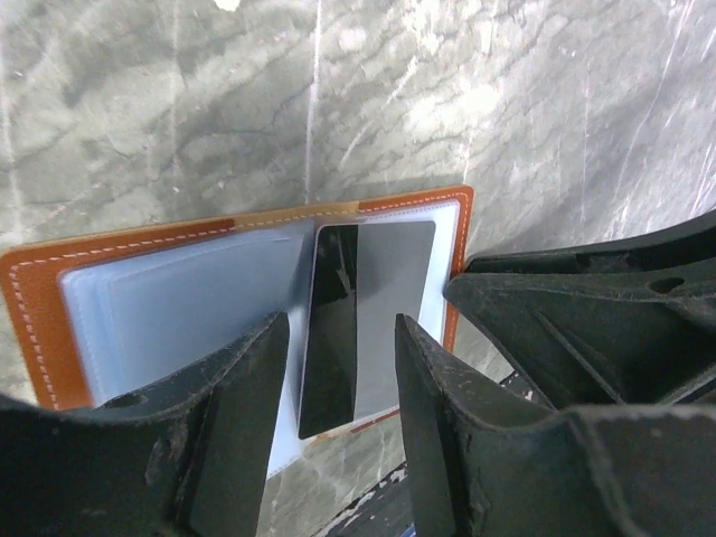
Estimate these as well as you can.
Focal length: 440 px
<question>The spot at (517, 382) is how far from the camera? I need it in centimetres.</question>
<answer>28.1 centimetres, roughly.</answer>
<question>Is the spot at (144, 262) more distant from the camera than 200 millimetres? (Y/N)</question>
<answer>N</answer>
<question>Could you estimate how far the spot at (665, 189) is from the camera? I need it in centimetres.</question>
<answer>That's 30.9 centimetres.</answer>
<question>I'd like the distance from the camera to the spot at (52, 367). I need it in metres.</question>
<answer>0.117 metres, roughly.</answer>
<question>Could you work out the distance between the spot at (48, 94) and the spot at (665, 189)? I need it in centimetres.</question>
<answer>Best guess: 35.8 centimetres.</answer>
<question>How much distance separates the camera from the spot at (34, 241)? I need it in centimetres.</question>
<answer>About 10.6 centimetres.</answer>
